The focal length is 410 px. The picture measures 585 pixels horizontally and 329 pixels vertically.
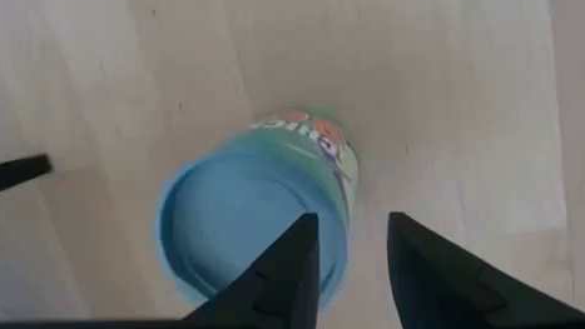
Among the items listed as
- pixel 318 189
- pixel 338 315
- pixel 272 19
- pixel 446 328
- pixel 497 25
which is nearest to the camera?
pixel 446 328

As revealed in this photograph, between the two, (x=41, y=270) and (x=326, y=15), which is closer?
(x=326, y=15)

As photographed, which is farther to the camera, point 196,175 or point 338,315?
point 338,315

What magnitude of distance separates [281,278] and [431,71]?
144mm

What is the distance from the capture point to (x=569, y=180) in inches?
7.08

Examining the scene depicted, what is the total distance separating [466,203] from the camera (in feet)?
0.637

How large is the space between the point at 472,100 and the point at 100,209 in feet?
0.706

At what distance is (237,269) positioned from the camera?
145mm

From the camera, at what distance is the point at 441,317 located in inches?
2.74

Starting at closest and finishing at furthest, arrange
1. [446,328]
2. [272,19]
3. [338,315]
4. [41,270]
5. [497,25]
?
[446,328] → [497,25] → [272,19] → [338,315] → [41,270]

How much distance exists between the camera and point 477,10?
17.0 centimetres

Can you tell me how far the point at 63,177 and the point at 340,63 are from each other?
6.98 inches

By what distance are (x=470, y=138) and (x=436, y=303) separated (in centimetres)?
13.3

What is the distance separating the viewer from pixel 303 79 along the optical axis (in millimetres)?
197

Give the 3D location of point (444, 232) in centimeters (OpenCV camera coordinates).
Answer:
(7.7, 3.4, 20.1)

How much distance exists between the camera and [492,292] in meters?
0.063

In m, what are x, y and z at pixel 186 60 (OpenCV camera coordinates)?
(-0.053, -0.053, 0.208)

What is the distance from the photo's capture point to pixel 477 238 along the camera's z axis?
198 mm

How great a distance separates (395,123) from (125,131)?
14.5cm

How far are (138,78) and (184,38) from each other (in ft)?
0.114

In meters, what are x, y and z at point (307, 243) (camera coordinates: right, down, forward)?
(0.003, 0.016, 0.084)

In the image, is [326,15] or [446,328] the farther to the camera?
[326,15]

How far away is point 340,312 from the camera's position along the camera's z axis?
0.229 m
